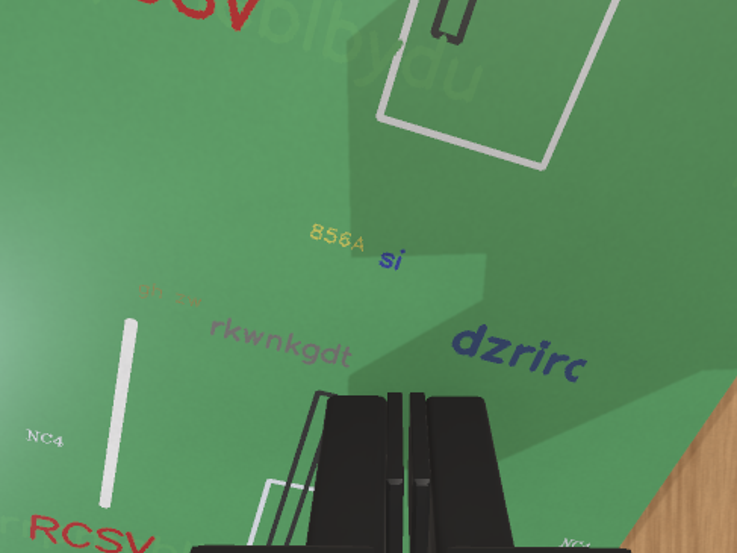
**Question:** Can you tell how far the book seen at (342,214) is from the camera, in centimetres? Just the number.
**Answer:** 8

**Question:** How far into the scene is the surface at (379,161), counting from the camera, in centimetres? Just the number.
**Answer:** 7

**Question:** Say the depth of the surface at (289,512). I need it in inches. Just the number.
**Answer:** 4

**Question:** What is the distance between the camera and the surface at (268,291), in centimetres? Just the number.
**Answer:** 8

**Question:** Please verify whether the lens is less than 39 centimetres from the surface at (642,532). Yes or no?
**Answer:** Yes.

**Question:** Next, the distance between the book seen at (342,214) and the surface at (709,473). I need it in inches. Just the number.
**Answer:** 5

